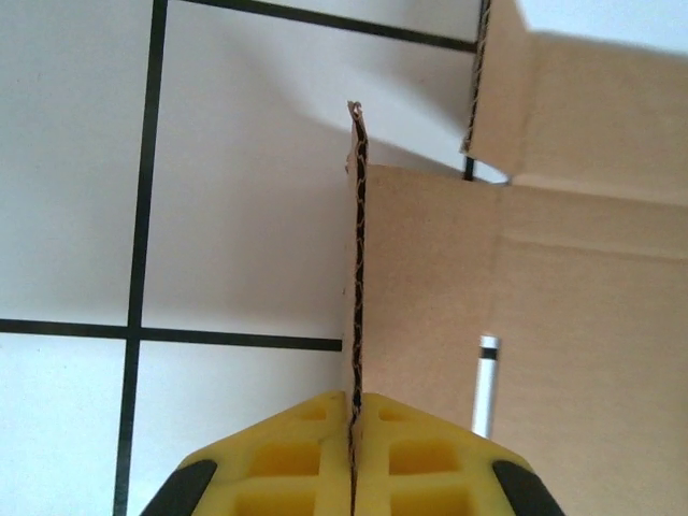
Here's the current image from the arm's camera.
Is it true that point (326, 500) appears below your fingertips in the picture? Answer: Yes
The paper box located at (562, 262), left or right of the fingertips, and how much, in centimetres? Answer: Right 7.5 cm
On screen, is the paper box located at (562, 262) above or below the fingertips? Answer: Above
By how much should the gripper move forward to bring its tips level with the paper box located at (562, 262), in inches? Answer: 2.5 in
